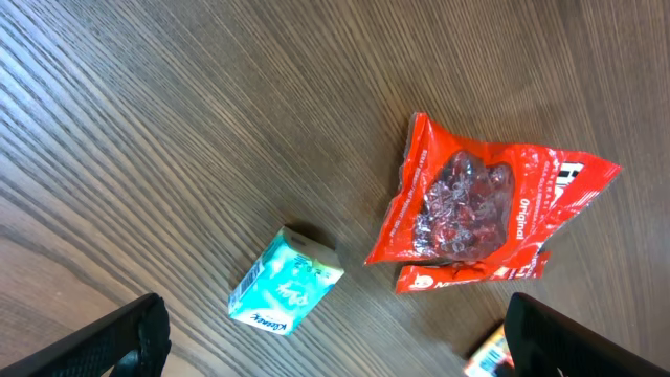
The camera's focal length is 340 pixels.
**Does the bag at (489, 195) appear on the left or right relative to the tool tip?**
right

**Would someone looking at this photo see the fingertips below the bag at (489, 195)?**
yes

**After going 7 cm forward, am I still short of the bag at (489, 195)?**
yes

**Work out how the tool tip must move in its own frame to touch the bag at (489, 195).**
10.3 cm to the right; 3.1 cm down; 13.2 cm forward

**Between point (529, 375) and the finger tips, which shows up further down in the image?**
point (529, 375)

